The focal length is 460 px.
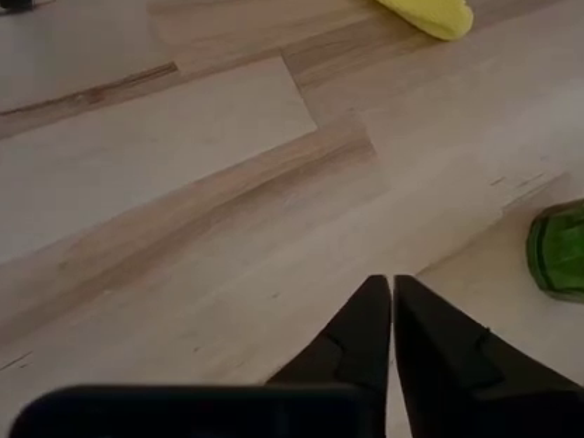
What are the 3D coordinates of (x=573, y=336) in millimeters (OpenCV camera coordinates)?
(185, 78, 276)

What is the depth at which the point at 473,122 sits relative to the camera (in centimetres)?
27.0

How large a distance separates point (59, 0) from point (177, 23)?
4.7cm

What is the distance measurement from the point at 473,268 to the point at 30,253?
0.718ft

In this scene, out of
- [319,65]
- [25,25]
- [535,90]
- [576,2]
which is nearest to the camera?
[25,25]

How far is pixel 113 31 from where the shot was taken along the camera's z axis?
0.684 feet

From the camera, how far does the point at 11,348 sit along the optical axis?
0.601ft

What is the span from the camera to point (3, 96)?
0.632ft

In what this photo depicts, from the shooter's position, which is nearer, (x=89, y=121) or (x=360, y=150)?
(x=89, y=121)

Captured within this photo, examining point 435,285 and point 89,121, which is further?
point 435,285

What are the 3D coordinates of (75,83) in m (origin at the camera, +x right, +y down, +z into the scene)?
(-0.089, -0.056, 0.201)

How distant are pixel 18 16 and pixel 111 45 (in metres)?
0.03

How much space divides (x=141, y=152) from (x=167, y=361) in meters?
0.09

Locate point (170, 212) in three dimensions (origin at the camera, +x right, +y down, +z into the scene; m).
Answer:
(-0.052, -0.003, 0.207)

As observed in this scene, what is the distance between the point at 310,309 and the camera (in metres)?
0.22

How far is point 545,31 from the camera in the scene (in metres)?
0.30

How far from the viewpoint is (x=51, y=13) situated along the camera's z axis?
201 mm

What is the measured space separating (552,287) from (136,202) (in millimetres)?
237

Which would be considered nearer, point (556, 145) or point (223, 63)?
point (223, 63)

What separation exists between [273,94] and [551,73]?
0.680 feet

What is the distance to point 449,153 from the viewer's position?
26.1cm

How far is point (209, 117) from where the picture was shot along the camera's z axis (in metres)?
0.22

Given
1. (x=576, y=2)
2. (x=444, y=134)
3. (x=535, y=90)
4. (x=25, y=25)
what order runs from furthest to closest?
(x=576, y=2) > (x=535, y=90) > (x=444, y=134) > (x=25, y=25)
